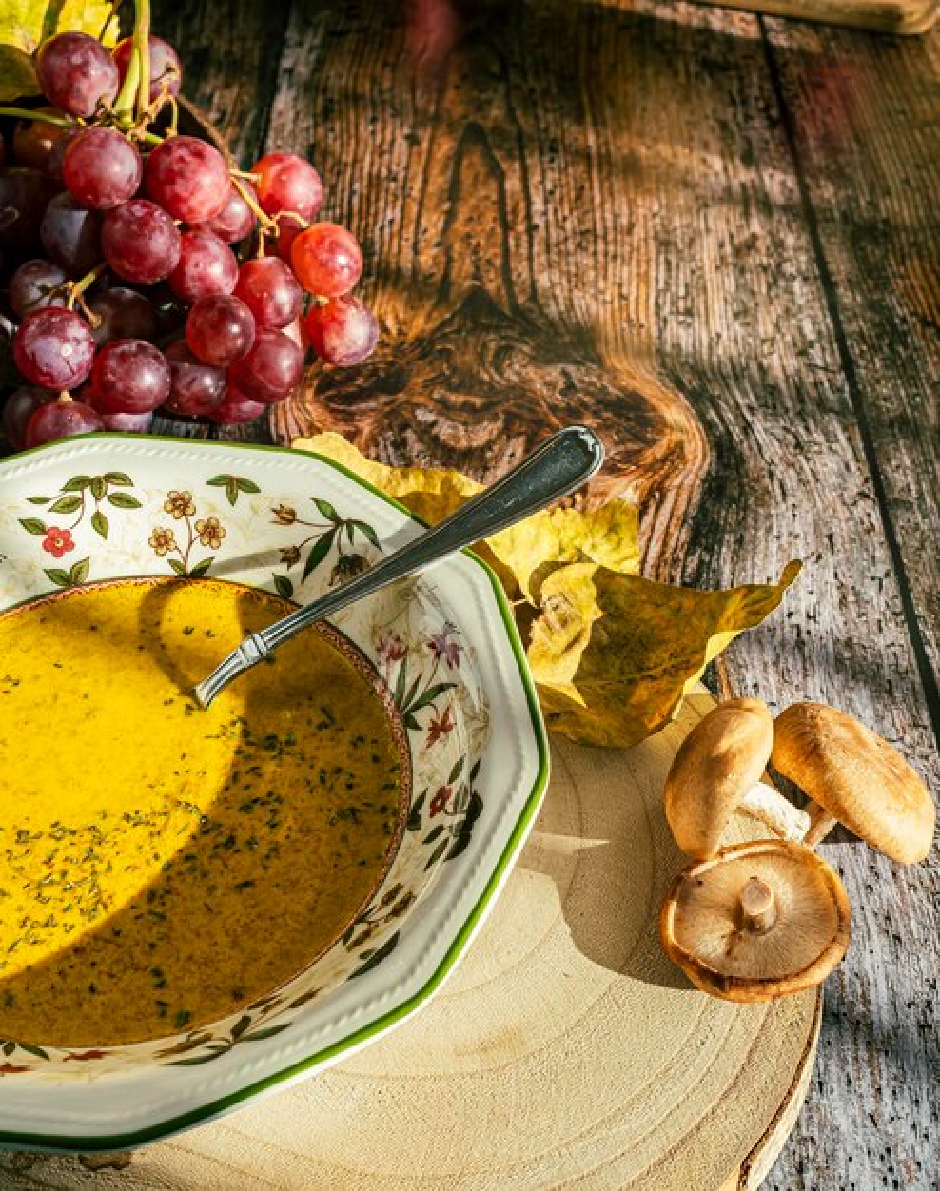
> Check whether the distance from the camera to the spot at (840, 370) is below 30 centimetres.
No
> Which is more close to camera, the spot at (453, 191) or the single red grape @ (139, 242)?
The single red grape @ (139, 242) is in front.
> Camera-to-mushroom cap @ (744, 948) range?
52.5 centimetres.
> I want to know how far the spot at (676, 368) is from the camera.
Around 72.2 centimetres.
